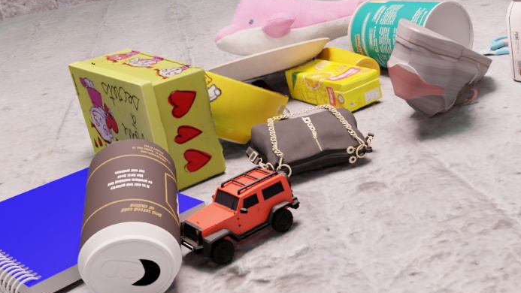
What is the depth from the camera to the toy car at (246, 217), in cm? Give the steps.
Edge pixels: (183, 245), (290, 187)
Real size across the view ≈ 10.0 cm
Apparent size = √((290 − 183)² + (245 − 187)²) = 122 px
Focal length ≈ 690 px
Depth = focal length × real size / apparent size = 690 × 10.0 / 122 = 56.6 cm
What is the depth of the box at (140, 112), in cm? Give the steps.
Edge pixels: (144, 52), (179, 189)
Real size across the view ≈ 15.6 cm
Apparent size = √((179 − 144)² + (189 − 52)²) = 141 px
Depth = focal length × real size / apparent size = 690 × 15.6 / 141 = 76.3 cm
